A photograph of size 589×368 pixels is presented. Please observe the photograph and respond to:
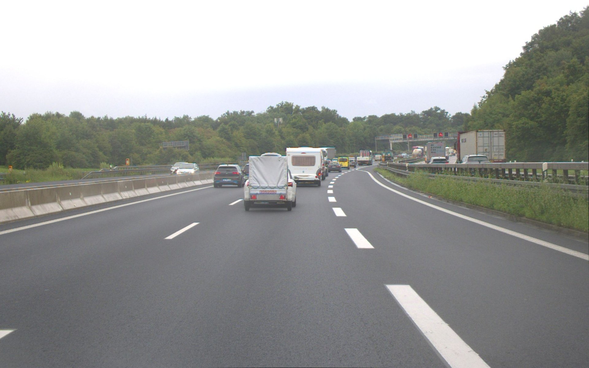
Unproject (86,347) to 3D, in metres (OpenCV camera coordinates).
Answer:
(-1.72, 1.39, 8.80)

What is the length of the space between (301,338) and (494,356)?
1733mm

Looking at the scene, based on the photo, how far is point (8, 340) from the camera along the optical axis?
29.9 ft

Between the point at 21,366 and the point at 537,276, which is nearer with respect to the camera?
the point at 21,366

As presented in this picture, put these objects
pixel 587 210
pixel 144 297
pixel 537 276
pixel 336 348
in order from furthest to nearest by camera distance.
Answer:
pixel 587 210, pixel 537 276, pixel 144 297, pixel 336 348

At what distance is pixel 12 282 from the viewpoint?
13668mm

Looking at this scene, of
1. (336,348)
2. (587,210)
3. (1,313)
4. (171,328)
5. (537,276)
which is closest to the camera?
(336,348)

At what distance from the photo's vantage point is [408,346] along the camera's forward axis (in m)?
8.87

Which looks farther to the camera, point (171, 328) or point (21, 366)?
point (171, 328)

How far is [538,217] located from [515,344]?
19878 millimetres

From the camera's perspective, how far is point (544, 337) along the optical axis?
370 inches

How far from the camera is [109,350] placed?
342 inches

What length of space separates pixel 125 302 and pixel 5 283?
2.71 m

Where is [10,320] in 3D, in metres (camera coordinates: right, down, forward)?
(-2.74, 1.36, 10.20)

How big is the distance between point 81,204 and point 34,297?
22.9 m

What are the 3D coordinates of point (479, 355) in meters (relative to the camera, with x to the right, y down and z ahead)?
(1.52, 1.41, 8.50)

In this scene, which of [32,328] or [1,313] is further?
[1,313]

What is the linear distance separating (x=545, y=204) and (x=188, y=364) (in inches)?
825

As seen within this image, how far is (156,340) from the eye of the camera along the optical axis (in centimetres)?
925

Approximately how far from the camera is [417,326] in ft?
33.1

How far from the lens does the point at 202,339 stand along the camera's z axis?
9321mm

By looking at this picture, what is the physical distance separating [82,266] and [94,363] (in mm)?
7769

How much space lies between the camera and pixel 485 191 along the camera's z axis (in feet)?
124
